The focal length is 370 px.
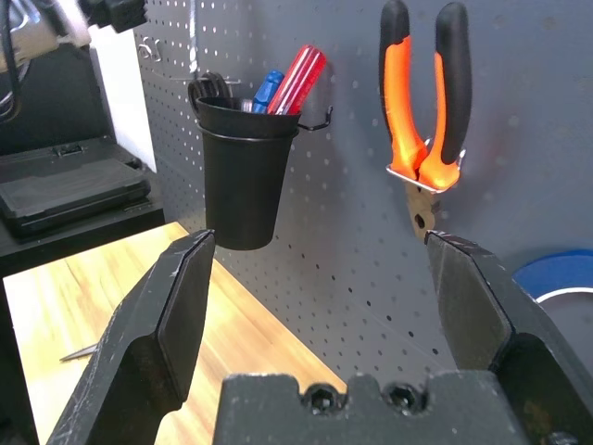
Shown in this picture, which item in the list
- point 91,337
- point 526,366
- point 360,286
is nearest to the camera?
point 526,366

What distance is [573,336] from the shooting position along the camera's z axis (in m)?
0.218

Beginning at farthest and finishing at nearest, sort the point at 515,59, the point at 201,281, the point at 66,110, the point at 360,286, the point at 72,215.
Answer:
the point at 66,110 > the point at 72,215 > the point at 360,286 > the point at 515,59 > the point at 201,281

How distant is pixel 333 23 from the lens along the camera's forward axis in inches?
11.43

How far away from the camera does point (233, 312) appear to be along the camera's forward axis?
0.531 m

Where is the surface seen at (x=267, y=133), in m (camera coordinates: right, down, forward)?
(-0.019, -0.066, 0.274)

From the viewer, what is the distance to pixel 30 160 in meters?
1.225

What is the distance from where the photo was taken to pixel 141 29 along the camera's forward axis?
58.4cm

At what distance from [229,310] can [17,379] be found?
60.3 centimetres

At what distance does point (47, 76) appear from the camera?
1277 mm

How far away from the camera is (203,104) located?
0.891 feet

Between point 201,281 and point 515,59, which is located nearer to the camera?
point 201,281

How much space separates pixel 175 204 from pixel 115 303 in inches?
9.35

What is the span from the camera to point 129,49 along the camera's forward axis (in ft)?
3.420

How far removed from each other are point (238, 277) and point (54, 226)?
594 millimetres

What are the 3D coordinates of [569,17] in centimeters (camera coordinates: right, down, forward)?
(13.6, -10.1, 18.1)

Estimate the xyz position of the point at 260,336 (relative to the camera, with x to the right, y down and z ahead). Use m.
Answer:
(-0.044, 0.155, 0.496)

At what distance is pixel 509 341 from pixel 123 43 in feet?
4.092

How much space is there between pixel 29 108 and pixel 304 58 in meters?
1.381

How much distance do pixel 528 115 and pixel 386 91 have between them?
0.263 feet

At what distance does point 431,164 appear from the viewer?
221mm

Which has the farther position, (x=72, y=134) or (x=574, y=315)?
(x=72, y=134)
